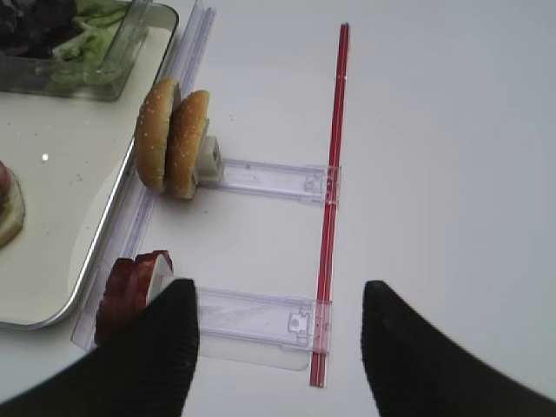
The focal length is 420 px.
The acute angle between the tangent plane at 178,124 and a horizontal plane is 42°.
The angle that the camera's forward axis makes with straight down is 29°.
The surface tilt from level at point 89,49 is 11°.
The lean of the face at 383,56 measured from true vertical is 90°.
